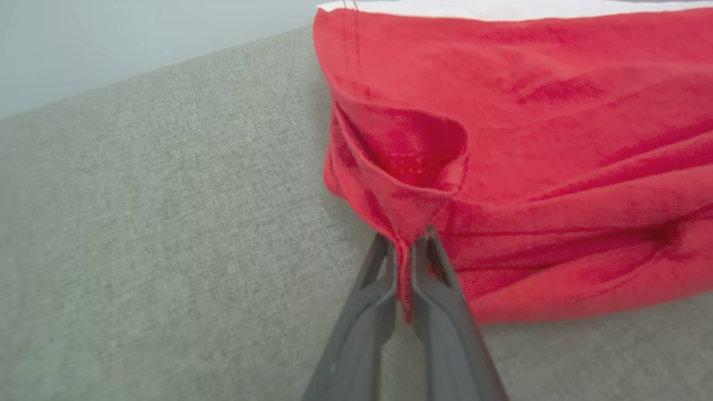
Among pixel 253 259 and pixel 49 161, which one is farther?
pixel 49 161

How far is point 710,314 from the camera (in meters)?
0.084

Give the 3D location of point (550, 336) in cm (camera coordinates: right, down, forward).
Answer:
(4.9, 3.5, 8.8)

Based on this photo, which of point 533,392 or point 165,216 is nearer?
point 533,392

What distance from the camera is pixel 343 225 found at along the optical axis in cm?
11.5

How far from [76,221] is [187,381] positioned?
76mm

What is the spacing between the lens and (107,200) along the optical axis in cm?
13.7

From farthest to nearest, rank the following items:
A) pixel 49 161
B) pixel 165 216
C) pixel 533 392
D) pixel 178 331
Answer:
pixel 49 161
pixel 165 216
pixel 178 331
pixel 533 392

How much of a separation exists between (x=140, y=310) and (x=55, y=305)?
0.091 ft

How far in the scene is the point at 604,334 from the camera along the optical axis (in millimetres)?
85

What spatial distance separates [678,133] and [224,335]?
16.4cm

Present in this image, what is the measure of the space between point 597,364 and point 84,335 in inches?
5.31

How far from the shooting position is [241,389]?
0.302 ft

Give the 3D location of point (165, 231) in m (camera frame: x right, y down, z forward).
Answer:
(-0.061, 0.010, 0.124)

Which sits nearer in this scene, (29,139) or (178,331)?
(178,331)

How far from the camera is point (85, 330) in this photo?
0.108m

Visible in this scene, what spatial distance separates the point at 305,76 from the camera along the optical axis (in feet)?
0.547

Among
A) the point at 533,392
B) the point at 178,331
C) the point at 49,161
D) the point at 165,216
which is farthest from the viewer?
the point at 49,161

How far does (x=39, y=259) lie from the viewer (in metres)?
0.126

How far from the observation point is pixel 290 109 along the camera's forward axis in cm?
15.3

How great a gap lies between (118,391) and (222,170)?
0.237 ft

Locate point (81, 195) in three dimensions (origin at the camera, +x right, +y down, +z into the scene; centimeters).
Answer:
(-9.9, -0.2, 14.1)

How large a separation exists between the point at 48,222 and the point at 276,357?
101 millimetres
